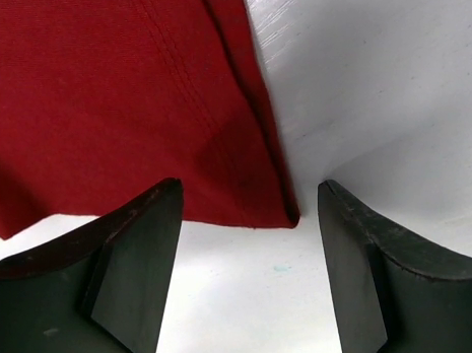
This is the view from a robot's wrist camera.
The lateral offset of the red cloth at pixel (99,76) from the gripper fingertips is fifty-five millimetres to the left.
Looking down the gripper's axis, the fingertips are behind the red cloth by thirty millimetres.
